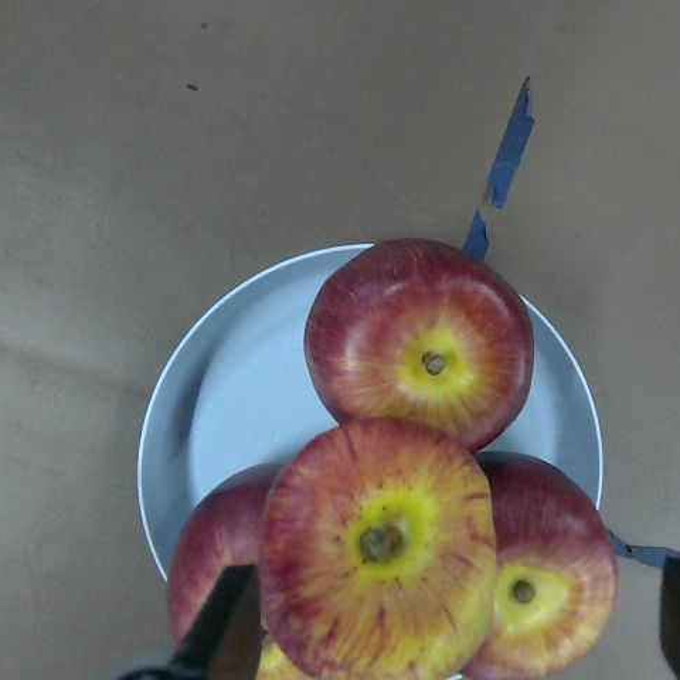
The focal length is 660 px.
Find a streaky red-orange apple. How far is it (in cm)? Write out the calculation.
Position in the image: (420, 333)
Endpoints: (309, 314), (532, 362)
Apparent span = sqrt((532 - 309)**2 + (362 - 314)**2) = 228 px
Real span ~ 7.4 cm
Distance from the camera = focal length * real span / apparent span = 660 * 7.4 / 228 = 21.4 cm
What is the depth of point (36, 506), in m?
0.269
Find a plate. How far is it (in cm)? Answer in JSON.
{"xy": [237, 404], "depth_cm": 26.6}
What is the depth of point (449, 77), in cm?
26.5
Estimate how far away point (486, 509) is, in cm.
16.7
